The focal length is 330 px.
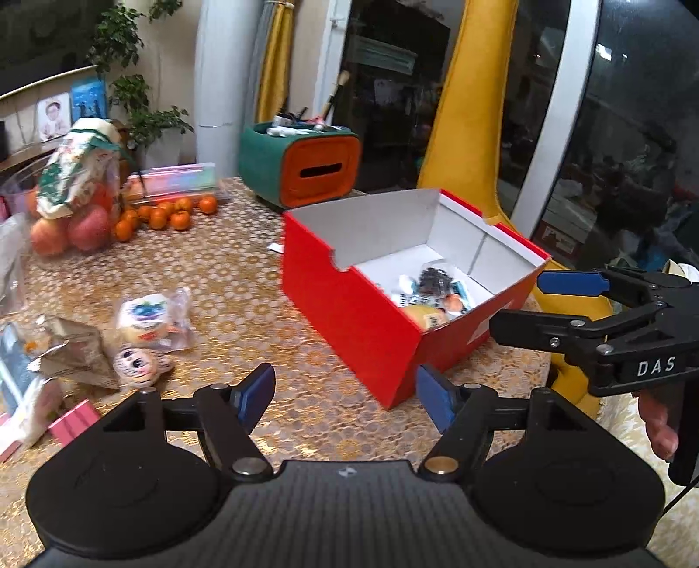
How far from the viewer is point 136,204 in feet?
1.582

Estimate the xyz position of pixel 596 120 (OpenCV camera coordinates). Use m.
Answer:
(0.898, -0.609, 0.793)

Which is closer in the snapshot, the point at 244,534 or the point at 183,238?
the point at 244,534

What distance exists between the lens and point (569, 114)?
74.2 centimetres

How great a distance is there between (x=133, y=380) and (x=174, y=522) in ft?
0.851

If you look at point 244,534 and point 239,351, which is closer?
point 244,534

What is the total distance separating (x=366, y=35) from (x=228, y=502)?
2.003 m

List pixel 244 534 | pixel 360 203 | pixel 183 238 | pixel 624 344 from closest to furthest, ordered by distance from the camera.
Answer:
pixel 244 534 → pixel 624 344 → pixel 360 203 → pixel 183 238

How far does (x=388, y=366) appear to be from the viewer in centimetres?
27.4

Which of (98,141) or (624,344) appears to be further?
(98,141)

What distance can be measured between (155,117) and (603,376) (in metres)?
1.791

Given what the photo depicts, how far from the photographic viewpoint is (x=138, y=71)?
44.67 inches

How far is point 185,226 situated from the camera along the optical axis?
1.599 feet

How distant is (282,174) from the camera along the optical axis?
49.3 cm

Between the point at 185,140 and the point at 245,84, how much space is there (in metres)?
0.444

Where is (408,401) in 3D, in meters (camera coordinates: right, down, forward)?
(0.062, 0.109, 0.309)

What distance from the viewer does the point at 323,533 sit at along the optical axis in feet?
0.138

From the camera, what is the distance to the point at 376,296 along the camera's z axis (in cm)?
26.1

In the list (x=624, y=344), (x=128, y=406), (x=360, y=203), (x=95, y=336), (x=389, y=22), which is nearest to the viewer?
(x=128, y=406)

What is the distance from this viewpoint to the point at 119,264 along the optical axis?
400 mm

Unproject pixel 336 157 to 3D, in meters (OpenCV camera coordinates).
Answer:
(-0.019, -0.242, 0.558)

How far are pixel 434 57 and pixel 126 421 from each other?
2561mm

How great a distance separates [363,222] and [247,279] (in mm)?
172
